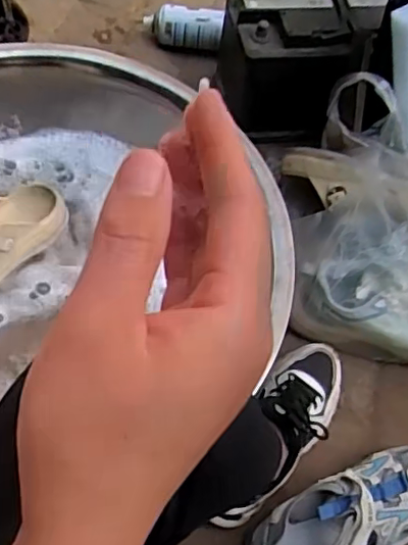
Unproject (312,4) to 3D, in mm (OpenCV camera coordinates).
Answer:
(151, -371, 876)

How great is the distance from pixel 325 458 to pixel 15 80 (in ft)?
2.143

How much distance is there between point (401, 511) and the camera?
26.60 inches

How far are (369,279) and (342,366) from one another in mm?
123

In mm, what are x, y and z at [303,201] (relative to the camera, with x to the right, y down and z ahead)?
(147, -104, 905)

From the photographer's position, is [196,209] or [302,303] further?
[302,303]

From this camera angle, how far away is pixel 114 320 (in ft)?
0.561

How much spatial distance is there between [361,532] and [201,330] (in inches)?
21.61

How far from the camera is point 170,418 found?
166 mm

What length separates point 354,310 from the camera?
76.3cm

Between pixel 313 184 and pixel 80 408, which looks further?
pixel 313 184

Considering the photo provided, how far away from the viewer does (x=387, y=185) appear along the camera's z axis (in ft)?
2.591

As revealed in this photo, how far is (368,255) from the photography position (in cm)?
75.6

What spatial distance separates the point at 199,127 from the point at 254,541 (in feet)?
1.850

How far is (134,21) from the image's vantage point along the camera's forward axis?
108.0 centimetres

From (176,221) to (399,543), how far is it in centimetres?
59.3

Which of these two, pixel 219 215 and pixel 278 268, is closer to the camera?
pixel 219 215

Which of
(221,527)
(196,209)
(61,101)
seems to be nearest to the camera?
(196,209)

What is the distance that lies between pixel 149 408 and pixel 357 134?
737 millimetres

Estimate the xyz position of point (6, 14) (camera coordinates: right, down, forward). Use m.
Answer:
(-0.296, -0.383, 0.935)

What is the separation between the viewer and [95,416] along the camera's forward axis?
0.162 meters

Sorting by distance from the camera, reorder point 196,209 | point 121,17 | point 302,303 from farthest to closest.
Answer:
1. point 121,17
2. point 302,303
3. point 196,209

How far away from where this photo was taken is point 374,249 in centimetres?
75.5
